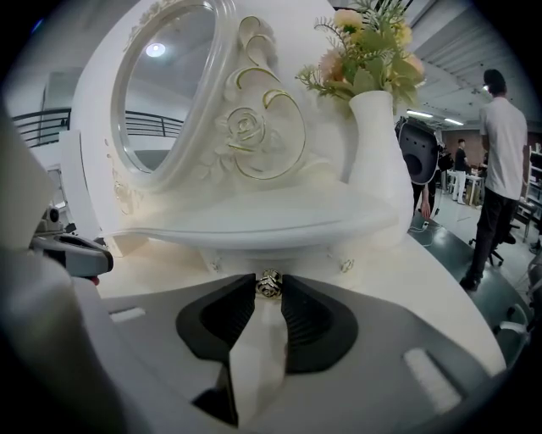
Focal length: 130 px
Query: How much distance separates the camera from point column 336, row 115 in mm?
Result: About 174 millimetres.
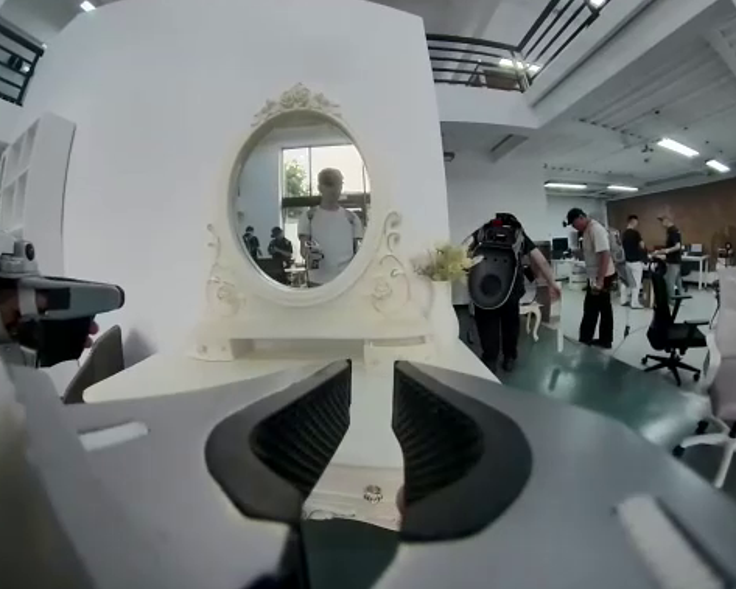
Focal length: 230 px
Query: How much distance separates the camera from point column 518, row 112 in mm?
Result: About 2073 millimetres.
